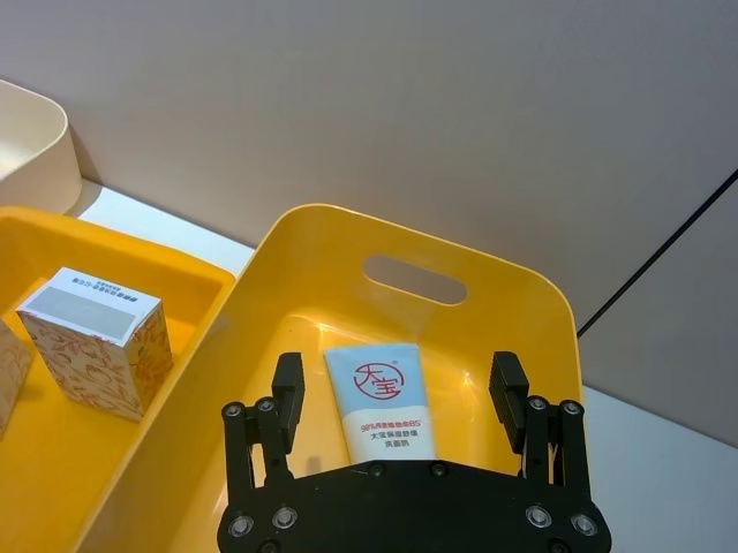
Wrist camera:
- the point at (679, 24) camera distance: 8.1 in.
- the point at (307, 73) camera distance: 11.4 in.
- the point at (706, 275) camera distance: 11.4 in.
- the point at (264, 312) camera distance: 12.9 in.
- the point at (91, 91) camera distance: 14.3 in.
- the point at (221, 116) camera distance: 13.2 in.
